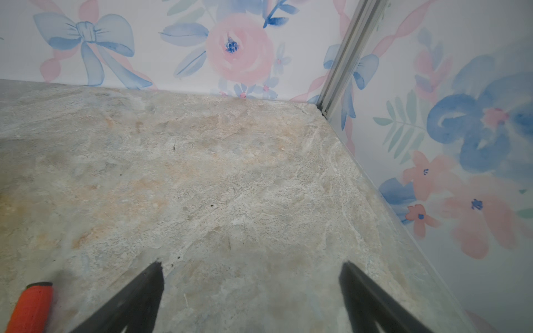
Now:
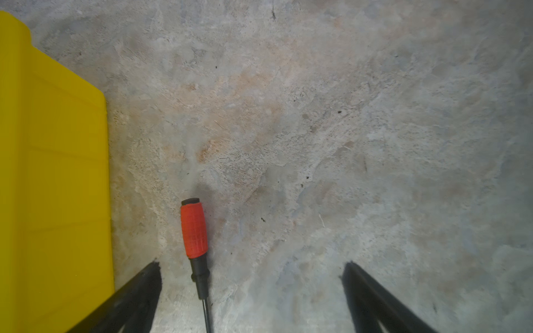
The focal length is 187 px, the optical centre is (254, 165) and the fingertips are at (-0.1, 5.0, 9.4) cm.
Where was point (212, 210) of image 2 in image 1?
[65, 300]
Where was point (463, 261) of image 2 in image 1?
[315, 329]
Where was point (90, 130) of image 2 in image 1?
out of view
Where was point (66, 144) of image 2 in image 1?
out of view
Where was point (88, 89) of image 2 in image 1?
out of view
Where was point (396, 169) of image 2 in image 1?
[253, 246]
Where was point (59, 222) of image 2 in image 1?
out of view
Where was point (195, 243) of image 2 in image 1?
out of view
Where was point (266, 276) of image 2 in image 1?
out of view
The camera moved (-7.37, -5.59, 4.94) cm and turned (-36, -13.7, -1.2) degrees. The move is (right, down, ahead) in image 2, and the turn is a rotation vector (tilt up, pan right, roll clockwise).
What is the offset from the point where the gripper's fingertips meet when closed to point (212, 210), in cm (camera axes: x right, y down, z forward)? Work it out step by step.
Same point in image 1: (65, 300)
Lens distortion: small
Corrected for the turn = (65, 300) rotated by (36, 13.7, 1.2) degrees = (160, 153)
Parallax in y = 153 - 210 = -57 px
Pixels from centre = 153 - 165 = -12 px
Depth = (focal length * move down - pixels from centre * move ahead) / parallax = (187 * (-5.59) - (-12) * 4.94) / (-57) = (-1045.33 - (-59.28)) / (-57) = -986.05 / (-57) = 17.3 cm
Right of the camera ~ -3.9 cm
Down from the camera ~ 3.9 cm
Offset = (right, down, depth) - fingertips = (-3.9, 3.9, 17.3) - (-0.1, 5.0, 9.4) = (-3.8, -1.1, 7.9) cm
Is that point where the fingertips would close? no
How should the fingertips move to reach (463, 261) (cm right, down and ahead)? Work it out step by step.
Same point in image 1: (315, 329)
Lens distortion: small
Corrected for the turn = (315, 329) rotated by (36, 13.7, 1.2) degrees = (344, 190)
Parallax in x = 344 - 463 = -119 px
Pixels from centre = 344 - 254 = 90 px
Depth = (focal length * move right - pixels from centre * move ahead) / parallax = (187 * (-7.37) - 90 * 4.94) / (-119) = (-1378.19 - 444.6) / (-119) = -1822.79 / (-119) = 15.3 cm
Right of the camera ~ 17.2 cm
Down from the camera ~ 7.4 cm
Offset = (right, down, depth) - fingertips = (17.2, 7.4, 15.3) - (-0.1, 5.0, 9.4) = (17.3, 2.4, 5.9) cm
Is that point where the fingertips would close? no
